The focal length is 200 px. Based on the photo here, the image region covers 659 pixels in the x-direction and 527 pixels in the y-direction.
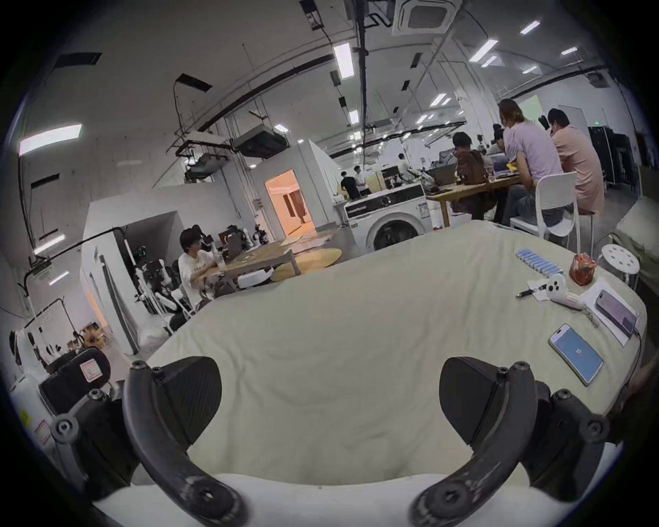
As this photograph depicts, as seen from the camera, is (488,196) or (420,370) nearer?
(420,370)

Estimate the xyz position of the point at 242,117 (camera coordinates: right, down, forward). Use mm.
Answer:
(-3083, -5207, 5202)

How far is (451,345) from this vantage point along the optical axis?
338 millimetres

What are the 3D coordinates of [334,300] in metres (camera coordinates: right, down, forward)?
(0.019, 0.139, 0.728)

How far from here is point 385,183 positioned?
22.202 feet

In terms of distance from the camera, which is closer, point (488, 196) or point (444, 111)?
point (488, 196)

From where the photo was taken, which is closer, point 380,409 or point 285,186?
point 380,409

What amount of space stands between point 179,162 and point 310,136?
200.40 inches

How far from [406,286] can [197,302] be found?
1889 mm

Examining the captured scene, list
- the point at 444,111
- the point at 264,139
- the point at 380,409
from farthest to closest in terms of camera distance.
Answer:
the point at 444,111, the point at 264,139, the point at 380,409

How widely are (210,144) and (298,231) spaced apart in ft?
13.12

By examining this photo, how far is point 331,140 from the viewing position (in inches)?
274.64

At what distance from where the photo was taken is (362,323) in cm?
53.3

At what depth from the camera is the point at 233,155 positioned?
17.237 ft

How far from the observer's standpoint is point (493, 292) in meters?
0.40

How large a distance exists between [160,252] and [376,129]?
29.010 feet

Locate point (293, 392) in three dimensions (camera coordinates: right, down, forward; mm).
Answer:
(-81, 291, 375)

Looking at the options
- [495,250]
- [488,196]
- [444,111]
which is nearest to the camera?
[495,250]

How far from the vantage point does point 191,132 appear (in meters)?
2.74

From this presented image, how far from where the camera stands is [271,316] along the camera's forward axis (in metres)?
0.77

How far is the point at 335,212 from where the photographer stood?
6197mm

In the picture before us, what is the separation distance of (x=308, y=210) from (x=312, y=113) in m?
4.37

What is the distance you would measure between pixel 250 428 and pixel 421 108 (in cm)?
940.9
